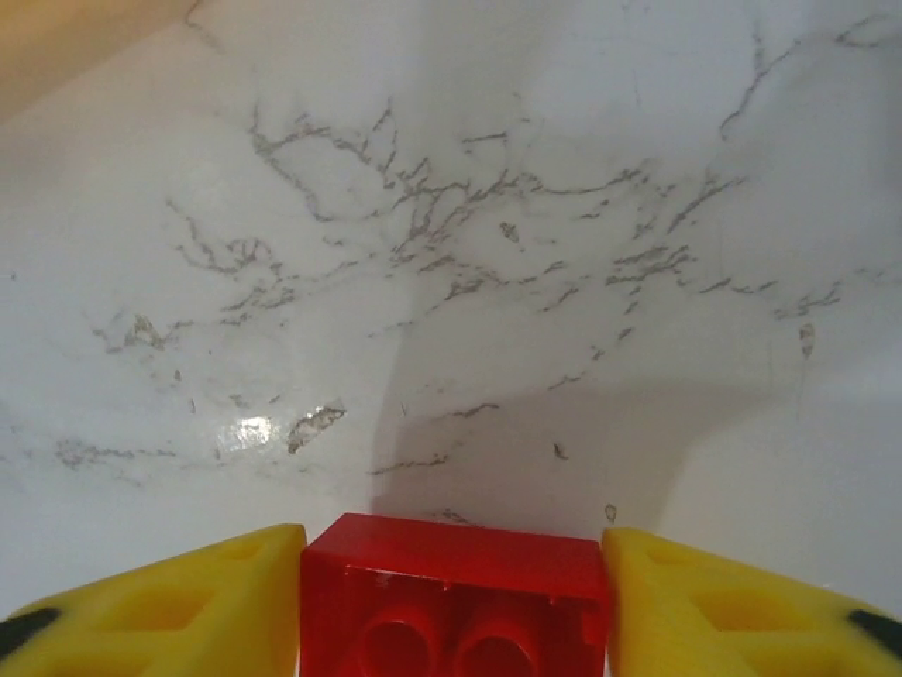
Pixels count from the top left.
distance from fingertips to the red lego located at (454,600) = 1.2 cm
